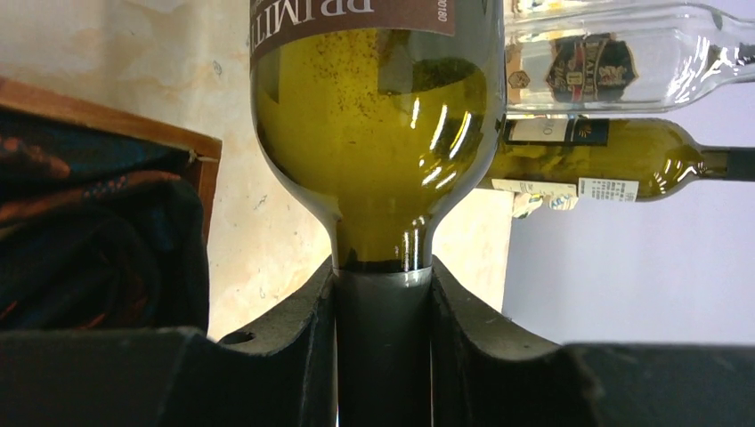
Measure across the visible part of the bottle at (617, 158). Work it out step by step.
Real size ≈ 7.1 cm
Endpoints: (617, 200), (618, 119)
Apparent size = √((618 − 617)² + (200 − 119)²) = 81 px
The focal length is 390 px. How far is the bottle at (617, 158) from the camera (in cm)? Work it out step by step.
Distance = focal length × real size / apparent size = 390 × 7.1 / 81 = 34.2 cm
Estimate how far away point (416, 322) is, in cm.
10.4
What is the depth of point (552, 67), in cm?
32.9
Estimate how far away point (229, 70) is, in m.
0.18
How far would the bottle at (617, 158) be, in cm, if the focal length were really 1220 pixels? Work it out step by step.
Distance = focal length × real size / apparent size = 1220 × 7.1 / 81 = 106.9 cm
